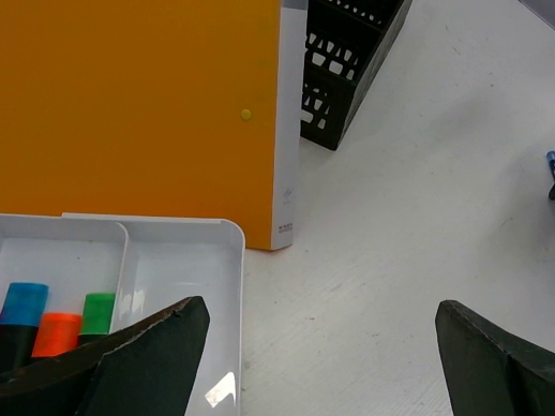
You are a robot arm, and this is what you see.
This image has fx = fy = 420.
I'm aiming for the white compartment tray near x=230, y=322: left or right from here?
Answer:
That's left.
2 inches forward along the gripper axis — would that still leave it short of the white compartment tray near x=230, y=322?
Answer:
Yes.
